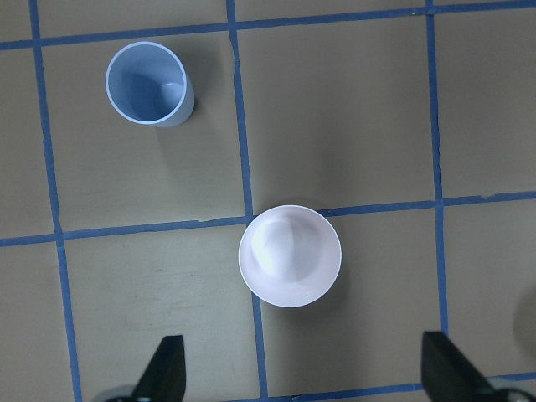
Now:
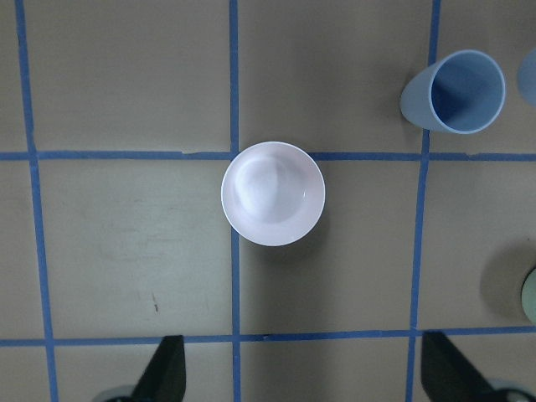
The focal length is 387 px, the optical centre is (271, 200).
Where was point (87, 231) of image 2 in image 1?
[113, 304]
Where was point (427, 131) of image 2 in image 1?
[438, 178]
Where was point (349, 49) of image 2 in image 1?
[351, 107]
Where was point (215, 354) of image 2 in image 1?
out of view
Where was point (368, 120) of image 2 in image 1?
[377, 172]
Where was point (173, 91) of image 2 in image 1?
[186, 164]
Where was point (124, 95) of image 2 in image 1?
[140, 172]
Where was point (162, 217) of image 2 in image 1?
[183, 285]
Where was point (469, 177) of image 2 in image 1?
[487, 219]
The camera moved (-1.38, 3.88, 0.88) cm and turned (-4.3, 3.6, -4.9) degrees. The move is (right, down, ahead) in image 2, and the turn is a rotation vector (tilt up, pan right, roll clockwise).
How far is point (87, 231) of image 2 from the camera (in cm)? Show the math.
Same point in image 1: (113, 304)
Lens distortion: small
Corrected for the turn = (113, 304) rotated by (4.3, -3.6, 4.9) degrees = (79, 261)
Disparity in y = 261 - 231 = 30 px
Pixels from centre = 261 - 200 = 61 px
Depth = (focal length * move down - pixels from centre * move ahead) / disparity = (387 * 3.88 - 61 * 0.88) / 30 = (1501.56 - 53.68) / 30 = 1447.88 / 30 = 48.3 cm
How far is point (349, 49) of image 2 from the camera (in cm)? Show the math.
Same point in image 1: (351, 107)
Lens distortion: small
Corrected for the turn = (351, 107) rotated by (4.3, -3.6, 4.9) degrees = (336, 83)
Disparity in y = 83 - 49 = 34 px
Pixels from centre = 83 - 200 = -117 px
Depth = (focal length * move down - pixels from centre * move ahead) / disparity = (387 * 3.88 - (-117) * 0.88) / 34 = (1501.56 - (-102.96)) / 34 = 1604.52 / 34 = 47.2 cm
